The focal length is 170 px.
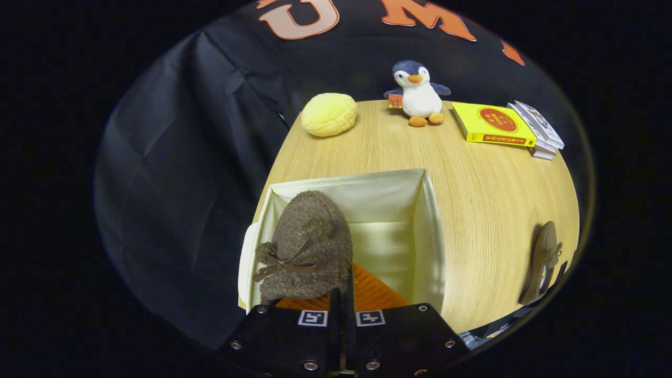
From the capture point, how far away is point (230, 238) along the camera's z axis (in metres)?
0.694

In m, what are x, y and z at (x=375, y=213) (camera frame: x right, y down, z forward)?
(0.055, 0.033, 0.271)

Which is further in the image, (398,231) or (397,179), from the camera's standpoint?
(398,231)

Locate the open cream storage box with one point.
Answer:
(428, 226)

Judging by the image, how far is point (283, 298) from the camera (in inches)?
3.29

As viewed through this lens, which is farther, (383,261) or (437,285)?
(383,261)

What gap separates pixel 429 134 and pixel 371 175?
341mm

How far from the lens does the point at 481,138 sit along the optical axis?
0.323 m

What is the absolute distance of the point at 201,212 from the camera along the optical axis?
553 millimetres

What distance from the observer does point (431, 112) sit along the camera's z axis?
38.2 cm

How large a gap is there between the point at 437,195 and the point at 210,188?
0.845 meters

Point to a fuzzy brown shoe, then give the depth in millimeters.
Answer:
(307, 247), 117 millimeters

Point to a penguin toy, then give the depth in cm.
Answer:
[417,94], 35.5 cm

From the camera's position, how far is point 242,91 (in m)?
0.579

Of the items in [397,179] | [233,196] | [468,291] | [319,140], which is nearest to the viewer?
[397,179]

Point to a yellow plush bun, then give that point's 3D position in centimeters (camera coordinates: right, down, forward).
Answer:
(329,114), at (-3.1, -24.5, 40.5)

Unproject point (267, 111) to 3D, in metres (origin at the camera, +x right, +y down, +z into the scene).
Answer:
(-0.387, -0.511, 0.741)

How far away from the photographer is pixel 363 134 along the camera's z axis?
46.5 centimetres

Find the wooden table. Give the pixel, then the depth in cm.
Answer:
[488,210], 26.4 cm

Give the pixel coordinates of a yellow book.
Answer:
(492, 124)

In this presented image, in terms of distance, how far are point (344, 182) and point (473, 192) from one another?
0.980 ft

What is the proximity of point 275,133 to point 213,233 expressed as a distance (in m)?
0.687

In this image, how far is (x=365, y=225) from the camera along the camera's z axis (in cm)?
31.3
